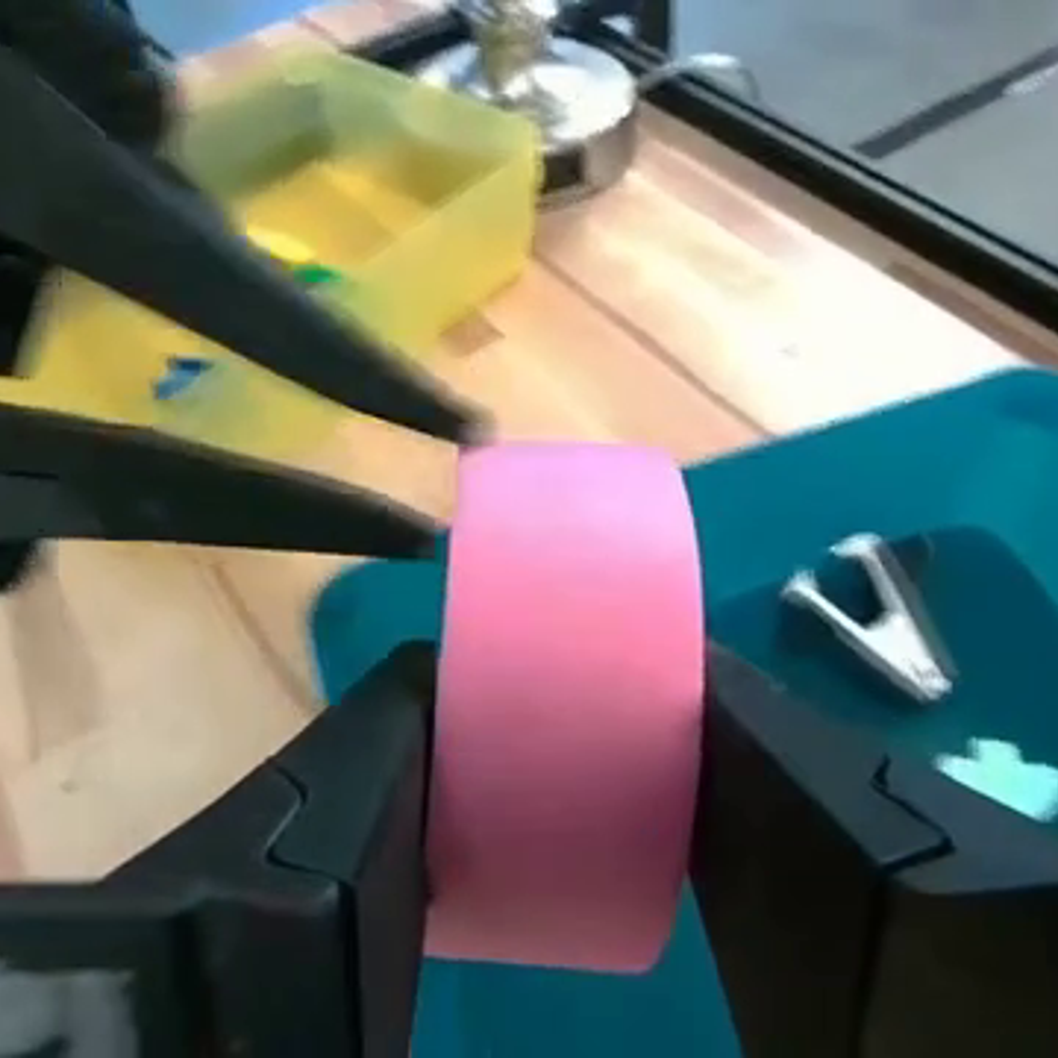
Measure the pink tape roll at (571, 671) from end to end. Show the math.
Physical size ≈ 5.3 cm
Endpoints: (550, 964), (588, 445)
Size in pixels = √((588 − 550)² + (964 − 445)²) = 520 px
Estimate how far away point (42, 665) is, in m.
0.355
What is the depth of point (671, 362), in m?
0.421
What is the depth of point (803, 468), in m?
0.306
